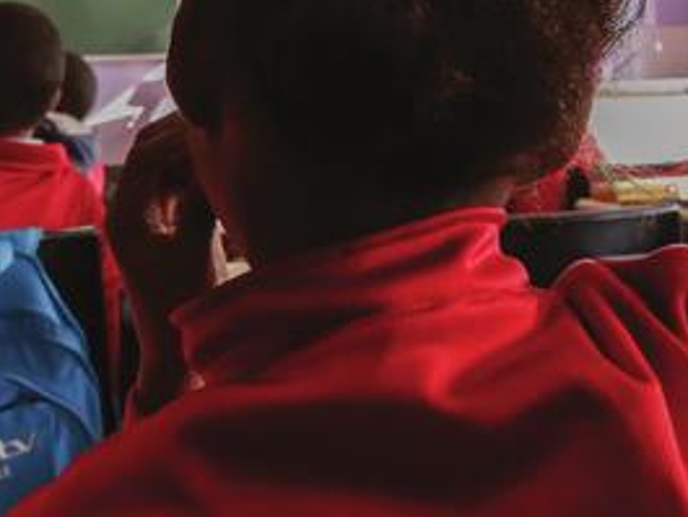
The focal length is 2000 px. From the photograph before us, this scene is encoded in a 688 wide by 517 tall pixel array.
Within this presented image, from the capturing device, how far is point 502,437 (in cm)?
71

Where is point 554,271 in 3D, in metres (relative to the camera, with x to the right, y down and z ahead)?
(0.23, 0.01, 2.29)

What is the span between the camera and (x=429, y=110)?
0.74 m

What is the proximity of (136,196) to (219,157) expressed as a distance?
0.22 m

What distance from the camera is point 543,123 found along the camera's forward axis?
0.78 m

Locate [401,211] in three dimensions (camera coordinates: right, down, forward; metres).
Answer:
(0.02, -0.02, 0.78)

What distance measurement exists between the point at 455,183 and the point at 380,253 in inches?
2.0

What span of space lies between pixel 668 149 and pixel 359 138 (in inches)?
237

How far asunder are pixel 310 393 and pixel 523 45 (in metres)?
0.15

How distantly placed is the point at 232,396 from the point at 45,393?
1772mm

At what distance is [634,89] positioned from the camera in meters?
6.74

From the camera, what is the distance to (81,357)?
249 cm

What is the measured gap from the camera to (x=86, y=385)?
8.19 ft

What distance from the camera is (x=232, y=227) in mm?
802

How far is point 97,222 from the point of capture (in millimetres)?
2820

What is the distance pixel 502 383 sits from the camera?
2.35ft

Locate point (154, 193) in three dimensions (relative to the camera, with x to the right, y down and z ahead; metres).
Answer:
(-0.09, -0.03, 0.99)
